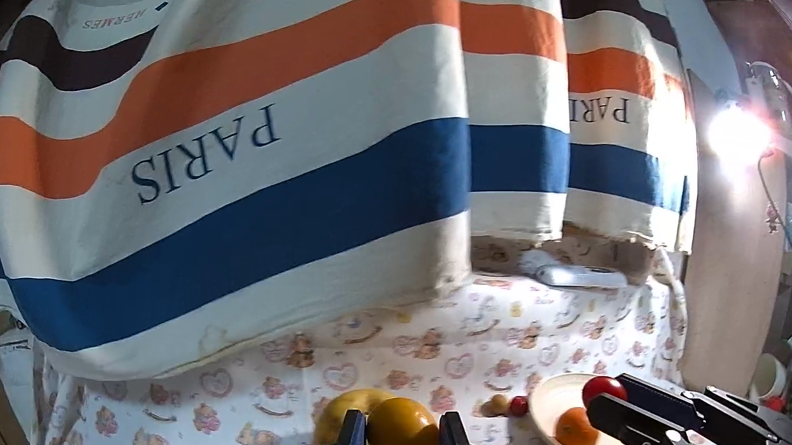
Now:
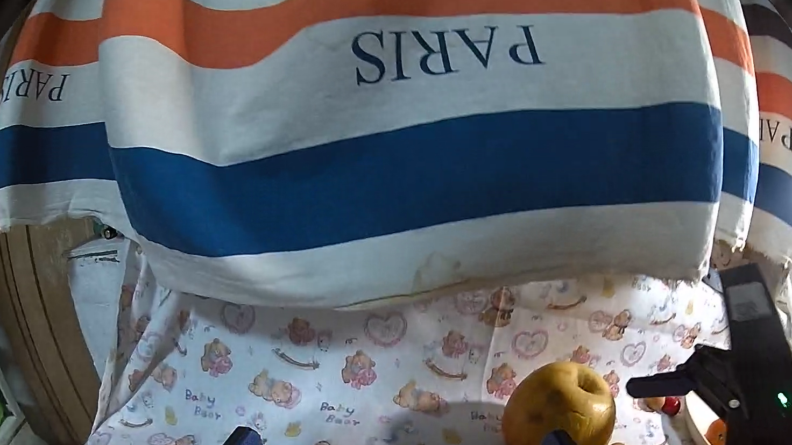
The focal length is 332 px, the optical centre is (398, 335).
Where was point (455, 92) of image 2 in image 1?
[214, 188]
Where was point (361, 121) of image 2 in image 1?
[149, 233]
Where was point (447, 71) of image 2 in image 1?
[206, 172]
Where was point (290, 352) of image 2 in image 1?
[155, 410]
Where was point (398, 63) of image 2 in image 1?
[170, 176]
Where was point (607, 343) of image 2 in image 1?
[423, 362]
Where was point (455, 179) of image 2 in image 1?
[215, 265]
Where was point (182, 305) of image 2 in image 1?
[77, 382]
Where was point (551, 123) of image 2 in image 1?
[284, 195]
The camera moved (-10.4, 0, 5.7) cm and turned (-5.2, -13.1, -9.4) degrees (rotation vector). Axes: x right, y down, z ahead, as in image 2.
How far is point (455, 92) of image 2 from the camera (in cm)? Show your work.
Same point in image 1: (214, 188)
Lens distortion: too large to triangulate
Depth: about 15.3 cm
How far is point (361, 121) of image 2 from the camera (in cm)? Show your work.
Same point in image 1: (149, 233)
Lens distortion: too large to triangulate
Depth: about 16.0 cm
